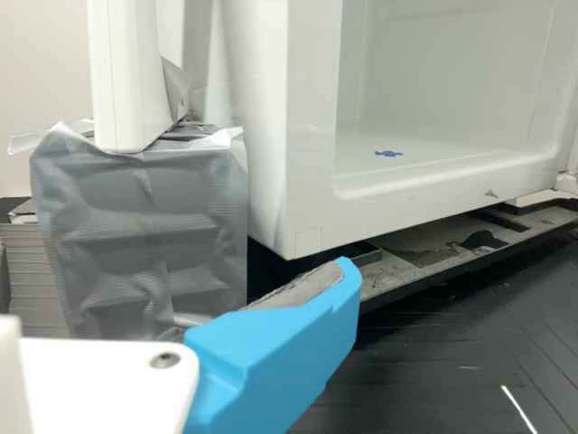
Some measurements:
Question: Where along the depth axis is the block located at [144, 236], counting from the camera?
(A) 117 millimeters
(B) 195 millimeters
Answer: B

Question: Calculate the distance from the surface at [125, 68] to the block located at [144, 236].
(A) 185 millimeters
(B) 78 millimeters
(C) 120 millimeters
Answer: B

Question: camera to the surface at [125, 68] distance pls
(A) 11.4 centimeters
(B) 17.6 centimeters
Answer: B

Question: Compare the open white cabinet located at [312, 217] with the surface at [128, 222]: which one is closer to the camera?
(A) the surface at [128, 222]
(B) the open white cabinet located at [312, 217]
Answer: A

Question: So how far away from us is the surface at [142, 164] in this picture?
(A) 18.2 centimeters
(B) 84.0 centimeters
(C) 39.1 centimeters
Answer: A

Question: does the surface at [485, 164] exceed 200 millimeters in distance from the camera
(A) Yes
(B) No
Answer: A

